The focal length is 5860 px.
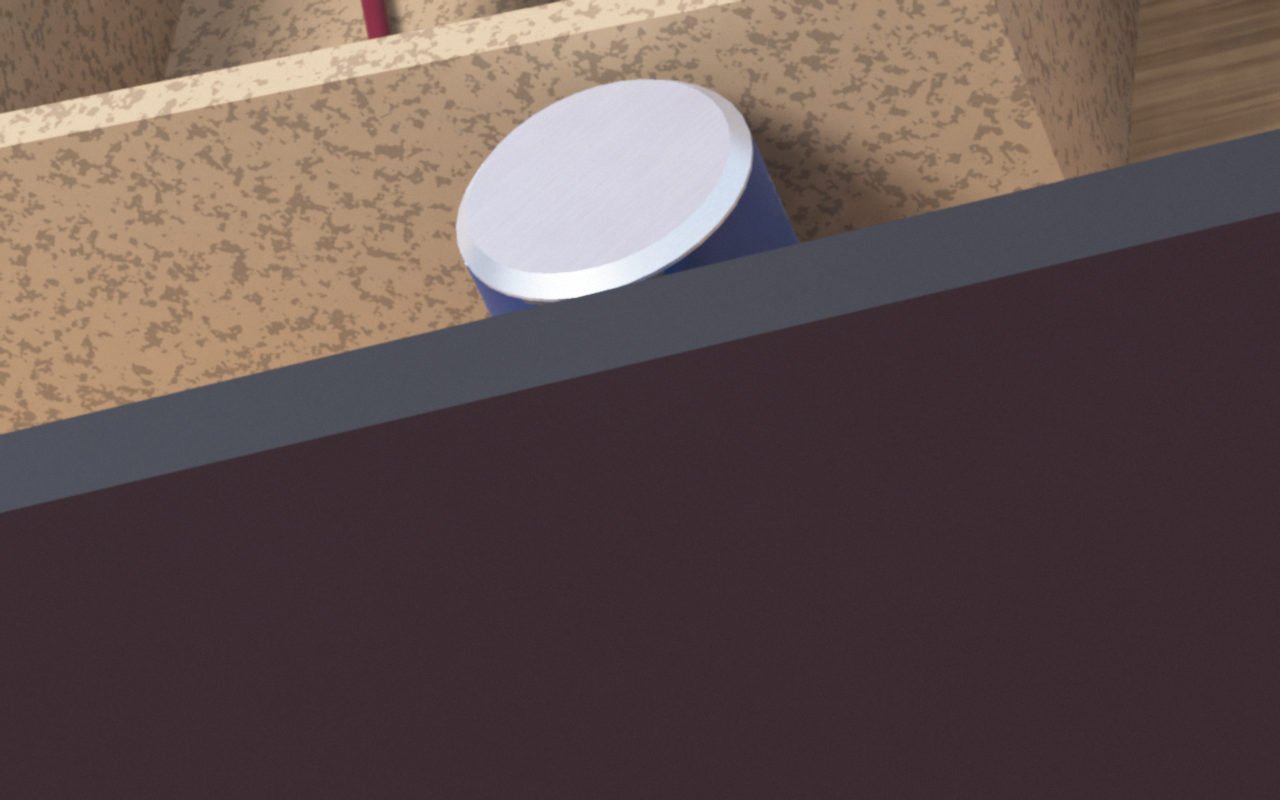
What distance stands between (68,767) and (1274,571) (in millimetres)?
215

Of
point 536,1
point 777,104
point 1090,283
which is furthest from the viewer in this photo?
point 536,1

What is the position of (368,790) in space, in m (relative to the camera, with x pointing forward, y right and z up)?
(1.033, -0.048, -0.069)

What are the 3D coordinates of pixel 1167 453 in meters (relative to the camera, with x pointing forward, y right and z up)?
(0.970, 0.087, -0.009)

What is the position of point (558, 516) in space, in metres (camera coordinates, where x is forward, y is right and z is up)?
(0.985, -0.014, -0.020)

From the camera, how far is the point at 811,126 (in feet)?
4.65

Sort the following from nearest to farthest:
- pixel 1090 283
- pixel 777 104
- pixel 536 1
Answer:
pixel 1090 283 → pixel 777 104 → pixel 536 1

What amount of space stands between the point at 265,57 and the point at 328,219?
0.20 m

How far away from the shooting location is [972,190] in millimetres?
1426

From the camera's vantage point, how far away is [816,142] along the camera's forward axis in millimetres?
1420

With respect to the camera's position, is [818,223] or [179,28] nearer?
[818,223]

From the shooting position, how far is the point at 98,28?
1613mm

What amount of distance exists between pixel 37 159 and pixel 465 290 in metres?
0.11

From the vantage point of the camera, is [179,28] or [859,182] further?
[179,28]

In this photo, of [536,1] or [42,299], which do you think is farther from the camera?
[536,1]

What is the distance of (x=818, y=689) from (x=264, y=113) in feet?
1.49

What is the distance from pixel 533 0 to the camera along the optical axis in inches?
63.74

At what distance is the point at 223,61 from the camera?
1648mm

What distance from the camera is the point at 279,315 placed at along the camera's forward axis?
4.858ft

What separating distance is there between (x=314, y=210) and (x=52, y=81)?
0.15m

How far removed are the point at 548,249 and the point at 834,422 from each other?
40.2cm

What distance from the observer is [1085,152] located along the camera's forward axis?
4.744 ft

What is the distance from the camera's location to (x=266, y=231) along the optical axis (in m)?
1.46
